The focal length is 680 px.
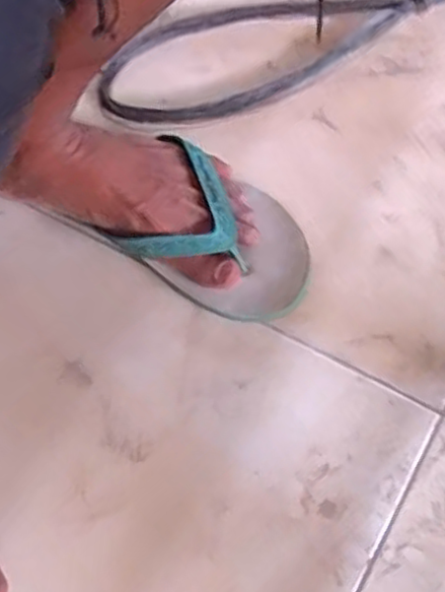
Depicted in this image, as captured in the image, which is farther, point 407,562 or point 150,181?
point 150,181

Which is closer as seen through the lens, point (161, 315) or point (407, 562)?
point (407, 562)

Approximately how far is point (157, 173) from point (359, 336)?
207mm

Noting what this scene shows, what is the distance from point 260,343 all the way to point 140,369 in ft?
0.321

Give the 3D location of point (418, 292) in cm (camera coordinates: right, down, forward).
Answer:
(16.3, -0.3, 55.6)

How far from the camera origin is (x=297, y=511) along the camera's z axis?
0.492 metres

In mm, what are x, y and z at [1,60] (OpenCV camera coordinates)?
(-94, -100, 307)

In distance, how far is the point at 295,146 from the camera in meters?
0.614

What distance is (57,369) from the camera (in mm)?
551

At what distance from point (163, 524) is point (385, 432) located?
0.598 ft

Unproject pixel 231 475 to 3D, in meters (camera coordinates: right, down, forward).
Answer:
(0.007, 0.136, 0.507)

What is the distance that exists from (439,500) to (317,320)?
17.0 centimetres

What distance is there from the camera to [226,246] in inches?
21.02

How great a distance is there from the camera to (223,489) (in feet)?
1.651

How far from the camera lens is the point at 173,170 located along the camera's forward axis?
1.832 feet

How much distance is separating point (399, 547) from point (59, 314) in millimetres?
322

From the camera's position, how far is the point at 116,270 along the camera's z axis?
1.874 feet

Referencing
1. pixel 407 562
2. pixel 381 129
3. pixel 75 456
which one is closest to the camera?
pixel 407 562

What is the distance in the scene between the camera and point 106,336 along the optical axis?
553 millimetres

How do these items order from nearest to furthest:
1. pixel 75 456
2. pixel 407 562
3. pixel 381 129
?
pixel 407 562
pixel 75 456
pixel 381 129

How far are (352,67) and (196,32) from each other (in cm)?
14.7

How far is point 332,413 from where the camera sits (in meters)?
0.517

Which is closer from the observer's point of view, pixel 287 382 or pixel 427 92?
pixel 287 382
